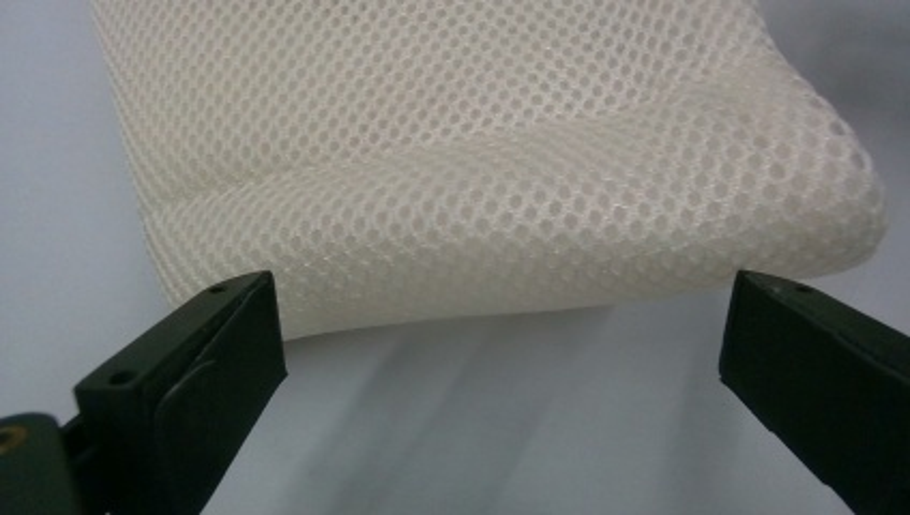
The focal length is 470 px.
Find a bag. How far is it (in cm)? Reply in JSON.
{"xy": [516, 247], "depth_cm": 9.5}
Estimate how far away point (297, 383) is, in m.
0.142
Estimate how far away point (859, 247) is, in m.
0.094
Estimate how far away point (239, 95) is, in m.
0.128
